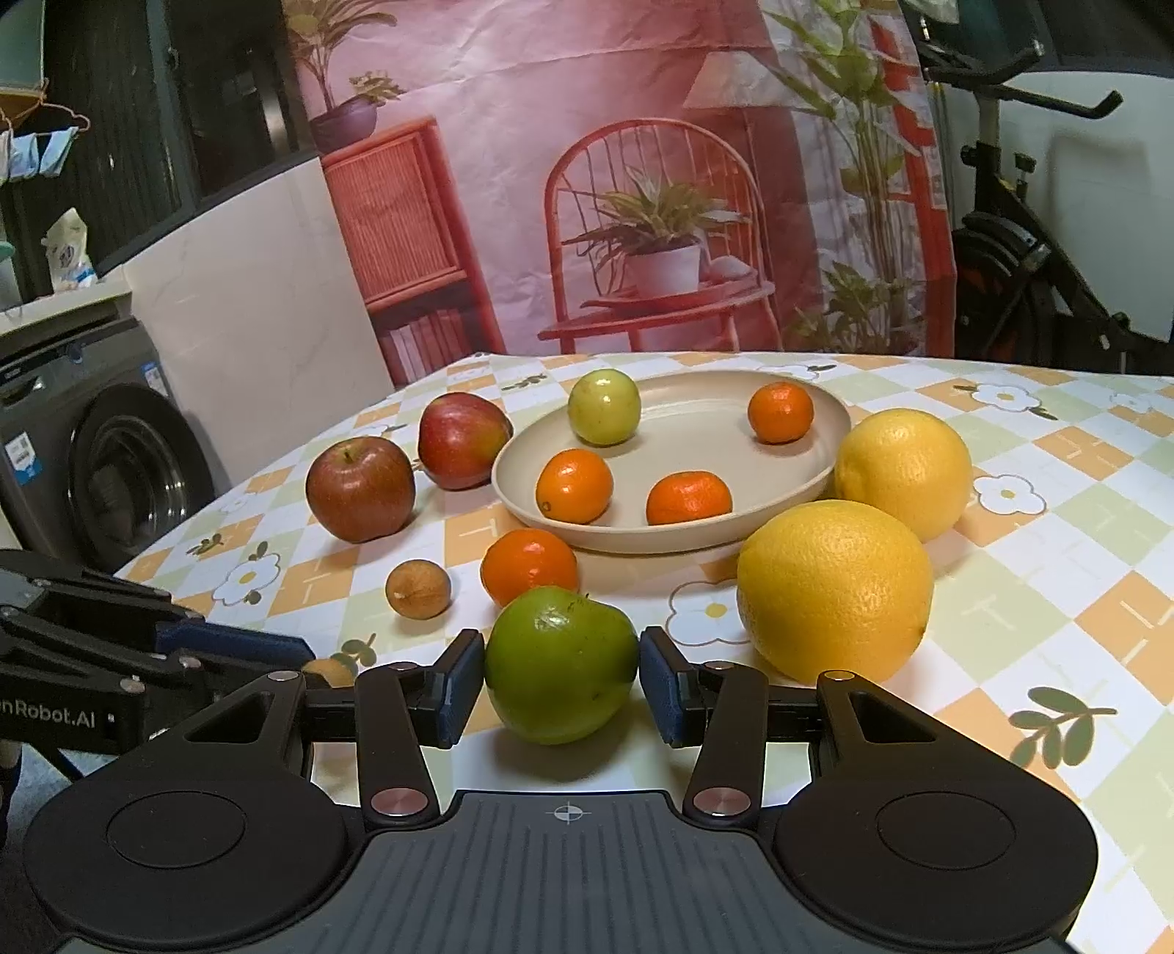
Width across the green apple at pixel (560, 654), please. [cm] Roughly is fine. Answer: 4 cm
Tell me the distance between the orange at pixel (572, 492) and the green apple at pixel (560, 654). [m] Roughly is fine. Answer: 0.13 m
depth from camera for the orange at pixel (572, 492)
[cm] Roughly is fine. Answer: 26 cm
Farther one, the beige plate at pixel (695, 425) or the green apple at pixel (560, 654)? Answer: the beige plate
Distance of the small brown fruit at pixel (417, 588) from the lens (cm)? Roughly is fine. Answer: 23 cm
